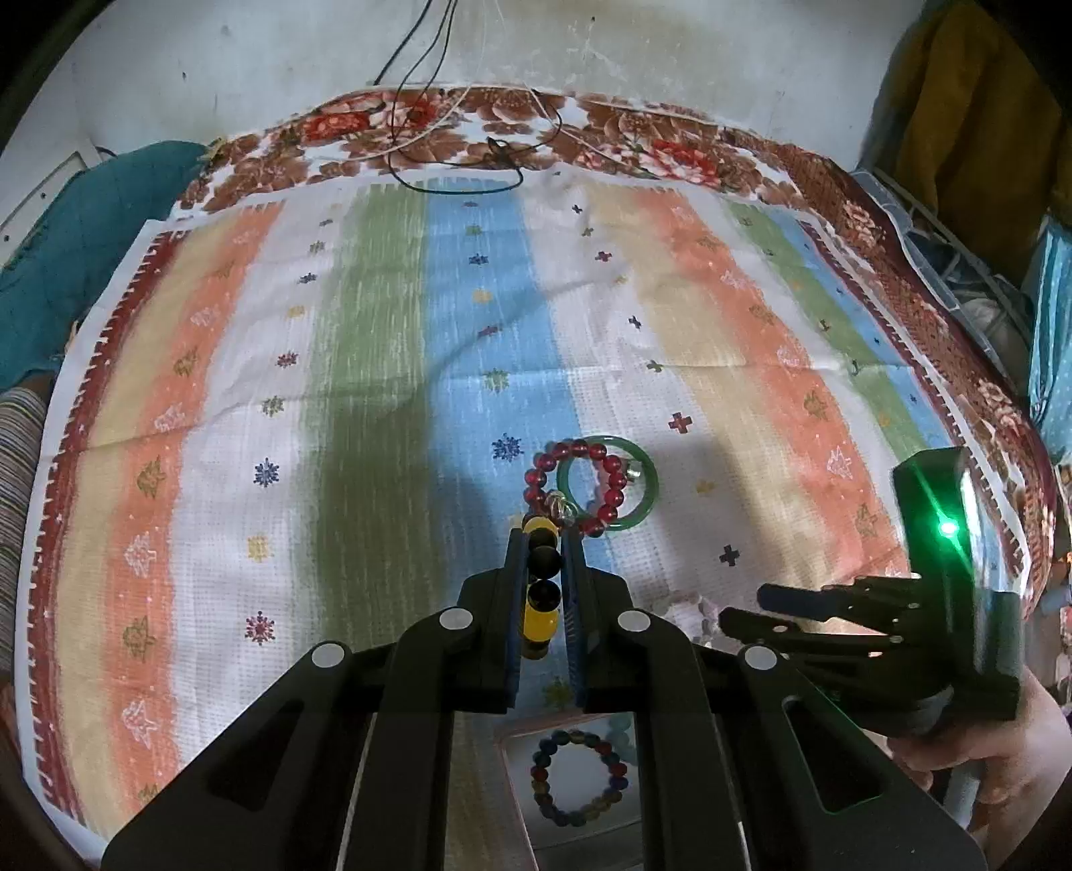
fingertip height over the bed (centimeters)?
13.4
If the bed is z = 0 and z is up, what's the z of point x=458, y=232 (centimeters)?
0.0
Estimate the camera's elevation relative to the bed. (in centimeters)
26.3
